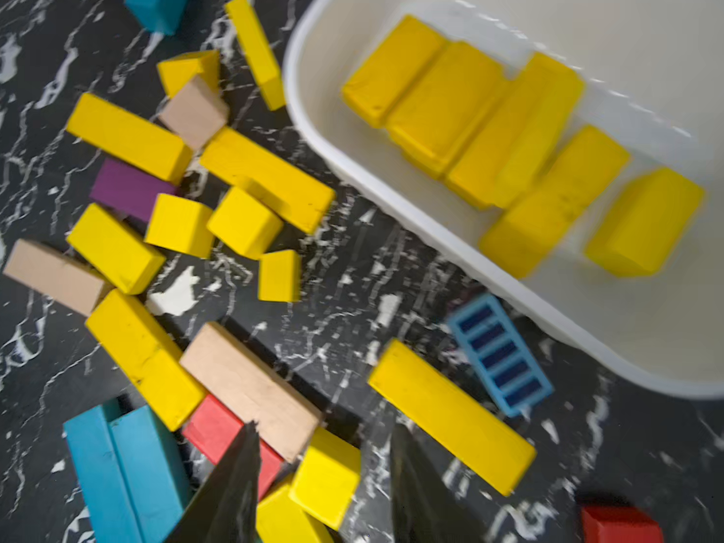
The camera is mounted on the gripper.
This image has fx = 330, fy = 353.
Please tell me the depth of the little light-blue striped block at x=489, y=340 as seen from the camera.
Answer:
18.6 cm
In the photo, does the white tub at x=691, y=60 appear to the left of the hand? (Y/N)
Answer:
N
Across and up/down, how far is the red block at x=610, y=523 from where the TCP is pointing?
Answer:
14.6 cm to the right; 10.2 cm down
